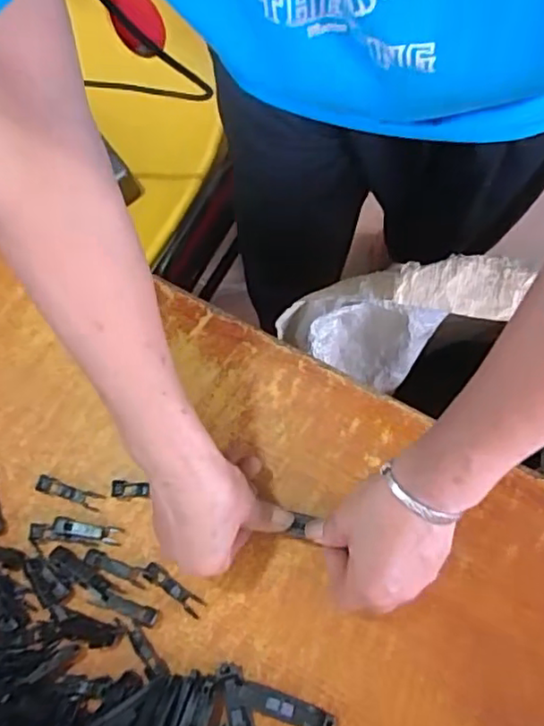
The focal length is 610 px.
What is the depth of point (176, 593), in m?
0.474
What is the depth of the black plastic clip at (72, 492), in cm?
49.8
